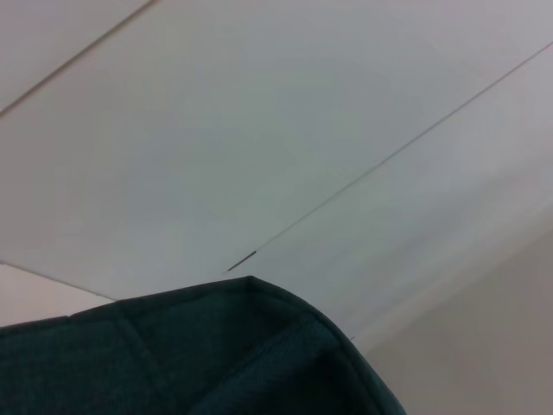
Judging by eye, pixel (x=406, y=62) is 50.2 centimetres from the camera.
In camera coordinates, pixel (x=162, y=203) has a depth of 47.7 centimetres.
In terms of distance to the camera, between pixel (x=386, y=86) and pixel (x=409, y=325) the larger belongs to pixel (x=409, y=325).
Pixel (x=513, y=146) is at a depth of 83.7 centimetres.
Pixel (x=123, y=157) lies at roughly 40.6 centimetres from the camera.
Measured from the camera, pixel (x=151, y=72) is 35.5 centimetres away.
